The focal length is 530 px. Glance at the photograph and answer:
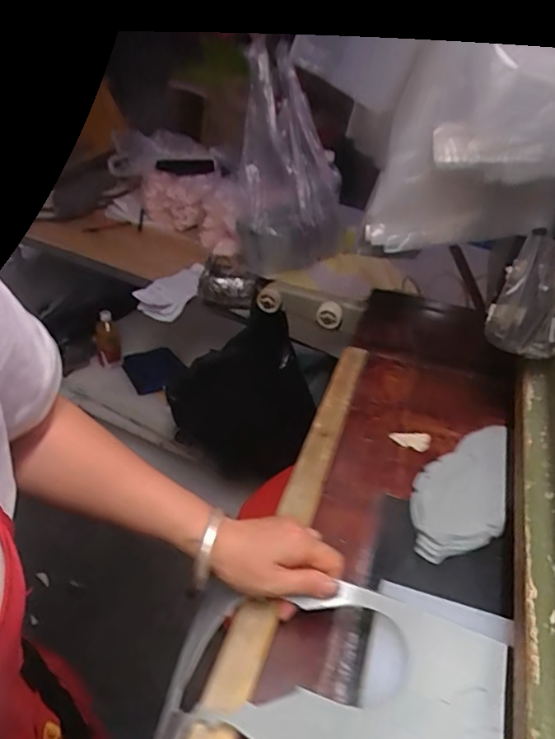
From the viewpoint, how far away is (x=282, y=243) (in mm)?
1212

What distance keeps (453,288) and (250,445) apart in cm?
53.3

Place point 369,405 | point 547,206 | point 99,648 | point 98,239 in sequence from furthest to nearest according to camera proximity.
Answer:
point 98,239
point 99,648
point 369,405
point 547,206

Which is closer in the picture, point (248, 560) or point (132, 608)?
point (248, 560)

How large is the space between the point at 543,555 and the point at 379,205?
408 mm

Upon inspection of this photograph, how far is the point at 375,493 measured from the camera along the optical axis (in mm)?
571

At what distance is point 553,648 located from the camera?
365 millimetres

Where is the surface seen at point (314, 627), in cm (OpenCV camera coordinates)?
(3.2, 21.7, 44.7)

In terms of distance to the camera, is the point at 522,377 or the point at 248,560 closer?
the point at 248,560

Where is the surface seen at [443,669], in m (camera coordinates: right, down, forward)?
(0.126, 0.228, 0.403)

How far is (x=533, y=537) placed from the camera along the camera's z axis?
43.4 centimetres

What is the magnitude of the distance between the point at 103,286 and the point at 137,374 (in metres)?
0.261

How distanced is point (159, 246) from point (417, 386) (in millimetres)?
884

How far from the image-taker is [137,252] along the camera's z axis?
4.525 feet

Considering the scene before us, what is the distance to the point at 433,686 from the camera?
39.5 cm

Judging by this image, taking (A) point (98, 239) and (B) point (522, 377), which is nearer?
(B) point (522, 377)

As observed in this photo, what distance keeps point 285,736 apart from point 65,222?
1361 millimetres

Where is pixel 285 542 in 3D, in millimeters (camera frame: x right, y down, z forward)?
(6, 140, 428)

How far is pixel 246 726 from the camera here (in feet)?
1.188

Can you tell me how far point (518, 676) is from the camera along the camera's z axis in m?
0.361

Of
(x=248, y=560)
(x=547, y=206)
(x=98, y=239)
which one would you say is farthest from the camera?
(x=98, y=239)

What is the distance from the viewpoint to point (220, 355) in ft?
3.537

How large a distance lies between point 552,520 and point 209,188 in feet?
3.615
